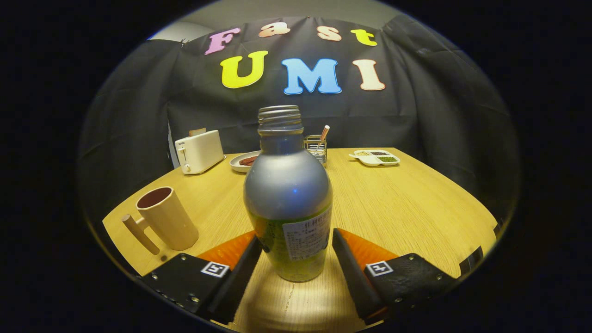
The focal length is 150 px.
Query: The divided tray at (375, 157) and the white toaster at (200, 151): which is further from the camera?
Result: The white toaster
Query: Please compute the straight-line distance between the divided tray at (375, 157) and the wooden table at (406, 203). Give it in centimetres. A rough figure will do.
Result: 24 centimetres
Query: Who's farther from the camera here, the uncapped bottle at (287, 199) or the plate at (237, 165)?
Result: The plate
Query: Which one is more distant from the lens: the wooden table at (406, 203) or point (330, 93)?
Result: Point (330, 93)
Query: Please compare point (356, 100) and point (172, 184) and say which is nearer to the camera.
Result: Point (172, 184)
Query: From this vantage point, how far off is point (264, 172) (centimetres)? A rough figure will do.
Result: 9 centimetres
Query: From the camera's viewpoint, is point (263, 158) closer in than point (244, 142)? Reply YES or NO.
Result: YES
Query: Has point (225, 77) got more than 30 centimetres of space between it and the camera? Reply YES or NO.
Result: YES
